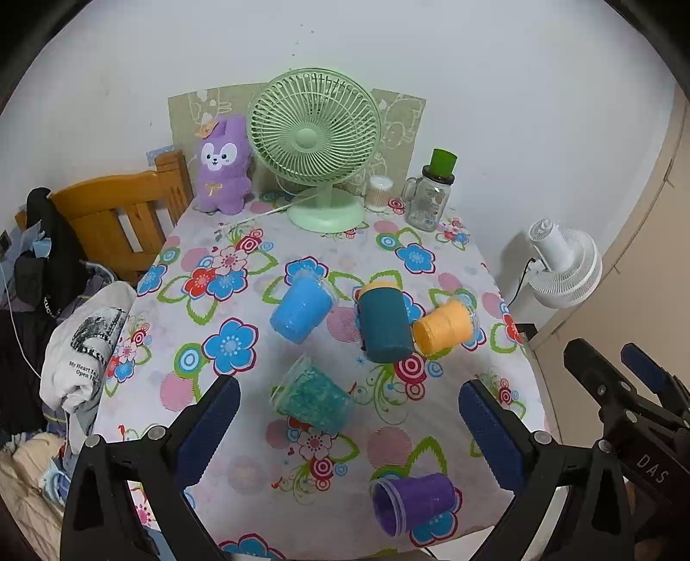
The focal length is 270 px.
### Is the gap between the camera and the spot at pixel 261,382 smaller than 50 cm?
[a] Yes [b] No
[a]

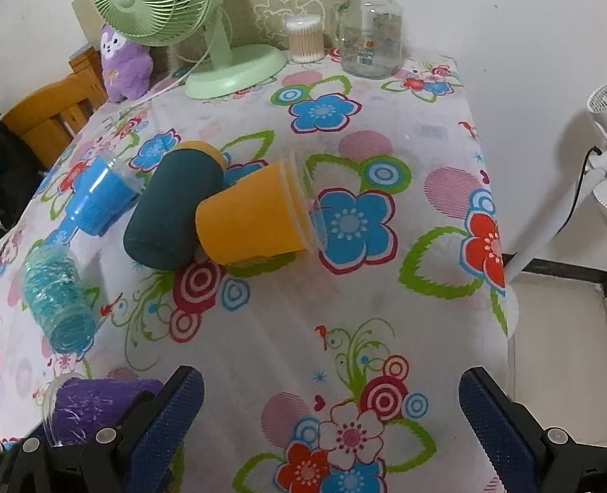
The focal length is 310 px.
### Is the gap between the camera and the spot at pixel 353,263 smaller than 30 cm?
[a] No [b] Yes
[b]

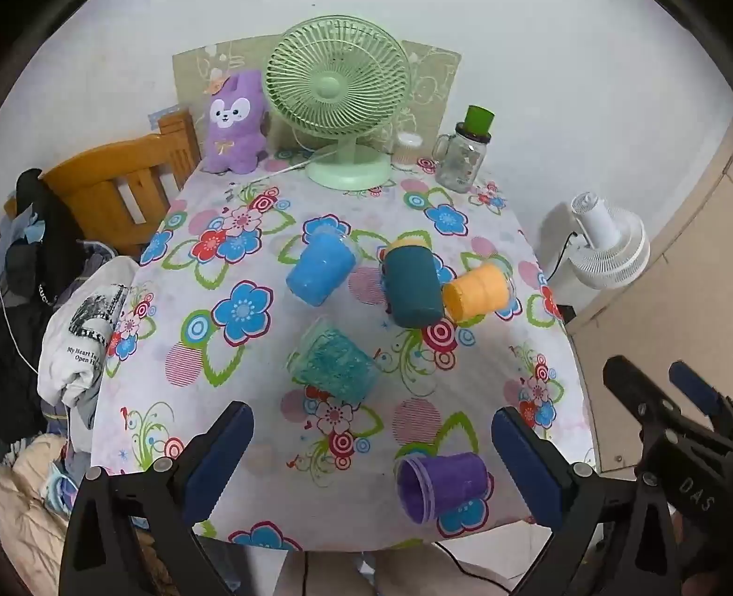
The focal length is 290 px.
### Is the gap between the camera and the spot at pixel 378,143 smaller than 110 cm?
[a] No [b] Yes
[b]

